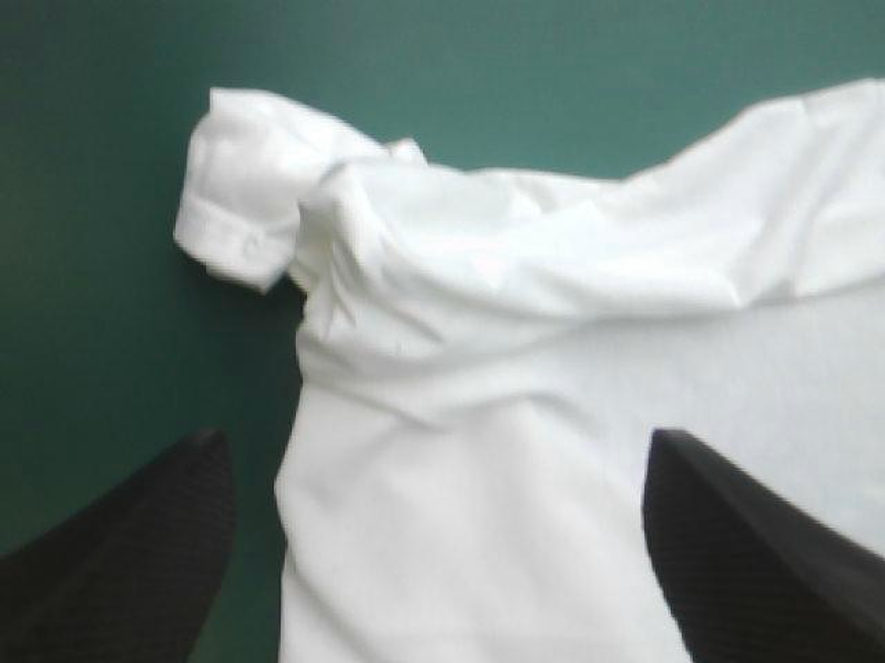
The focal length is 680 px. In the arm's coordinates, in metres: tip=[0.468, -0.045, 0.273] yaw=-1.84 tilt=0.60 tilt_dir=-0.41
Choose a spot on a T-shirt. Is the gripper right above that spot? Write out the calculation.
T-shirt: pixel (553, 359)
Spot straight below the gripper: (403, 467)
Offset right in the picture ≈ 0.071 m
Offset up in the picture ≈ 0.047 m
Picture right, in the arm's axes = (cos(yaw), sin(yaw)) = (cos(-1.84), sin(-1.84)) = (-0.266, -0.964)
Picture up, in the arm's axes = (-sin(yaw), cos(yaw)) = (0.964, -0.266)
Move = offset right * picture right + offset up * picture up = 0.071 * (-0.266, -0.964) + 0.047 * (0.964, -0.266) = (0.026, -0.081) m
Goal = tip + move = (0.468, -0.045) + (0.026, -0.081) = (0.494, -0.126) m
Distance to move = sqrt(0.026^2 + (-0.081)^2) = 0.085 m
Lined up (within 0.02 m)? 0.085 >= 0.02, so no
